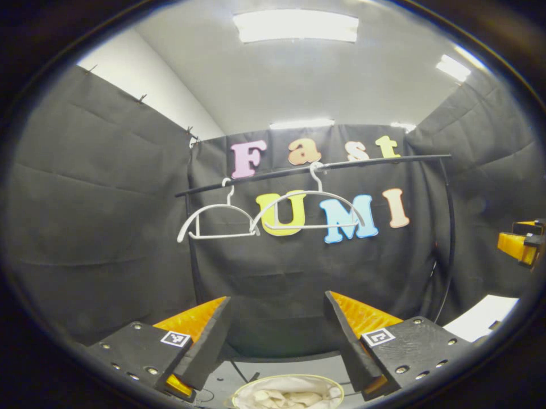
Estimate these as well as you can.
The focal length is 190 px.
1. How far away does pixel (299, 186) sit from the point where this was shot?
About 115.2 cm
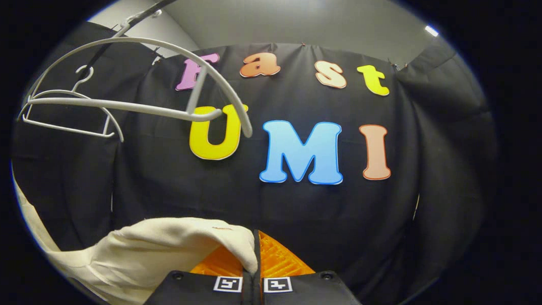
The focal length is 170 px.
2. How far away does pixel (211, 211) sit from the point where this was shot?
About 62.5 cm
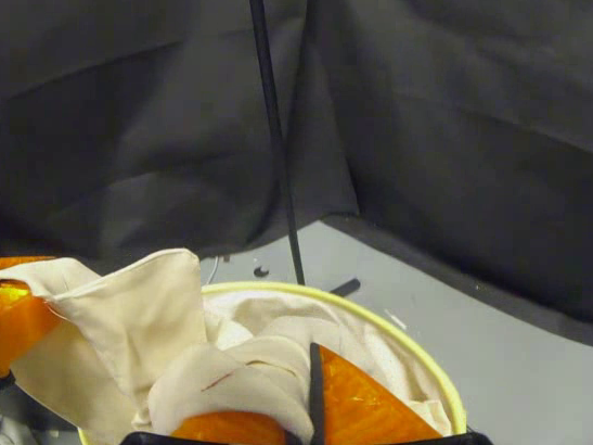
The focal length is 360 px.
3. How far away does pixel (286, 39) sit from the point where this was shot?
About 78.3 cm
